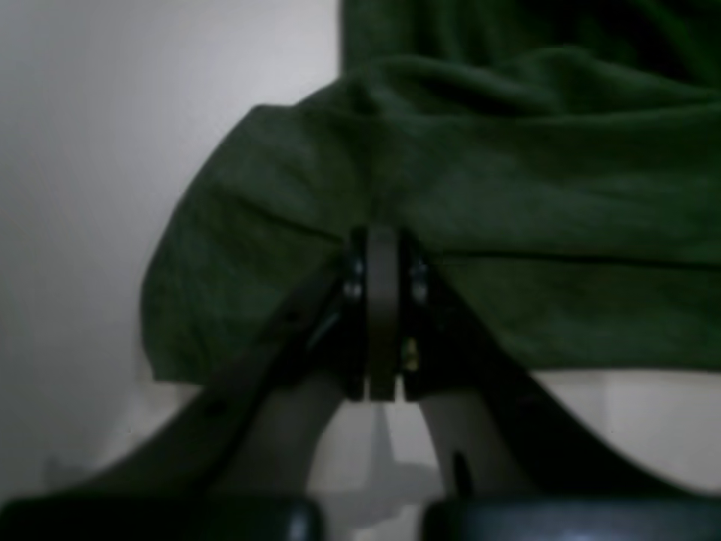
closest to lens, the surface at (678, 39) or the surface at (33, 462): The surface at (678, 39)
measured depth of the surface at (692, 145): 152 mm
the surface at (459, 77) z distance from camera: 156 mm
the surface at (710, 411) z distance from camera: 154 mm
